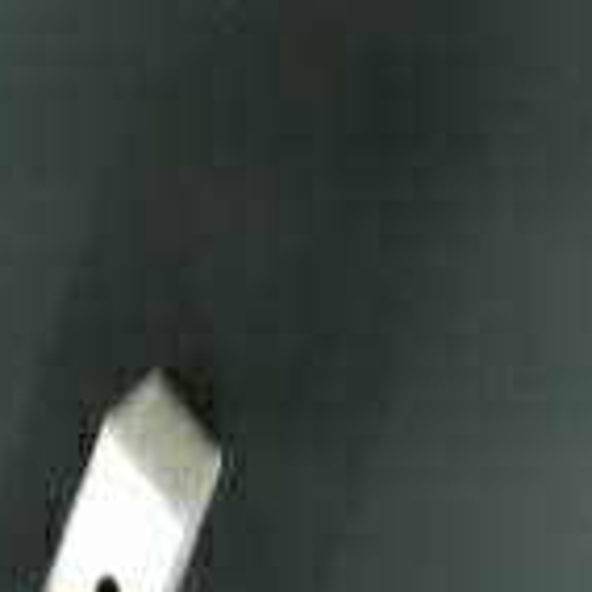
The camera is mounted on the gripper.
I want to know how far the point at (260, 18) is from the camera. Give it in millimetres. 161
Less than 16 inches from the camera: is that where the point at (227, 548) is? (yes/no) Yes
